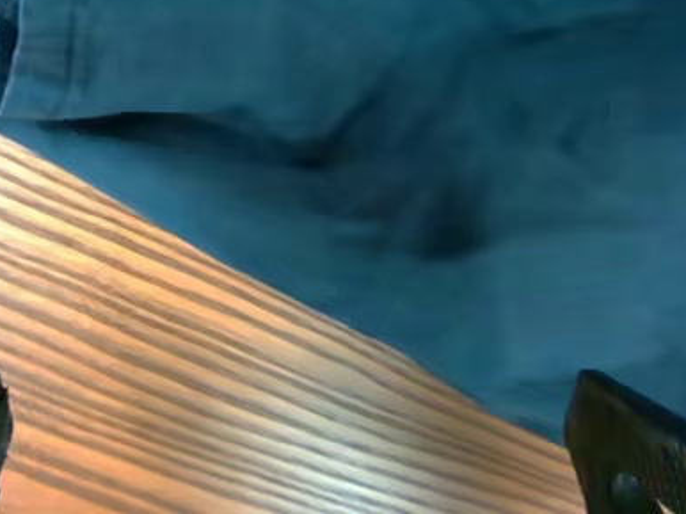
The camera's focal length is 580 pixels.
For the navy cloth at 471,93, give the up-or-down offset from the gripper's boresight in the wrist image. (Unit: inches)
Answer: Up: 0.6 inches
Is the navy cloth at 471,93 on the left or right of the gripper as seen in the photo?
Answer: Right
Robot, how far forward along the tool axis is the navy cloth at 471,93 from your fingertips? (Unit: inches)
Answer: Approximately 4.9 inches
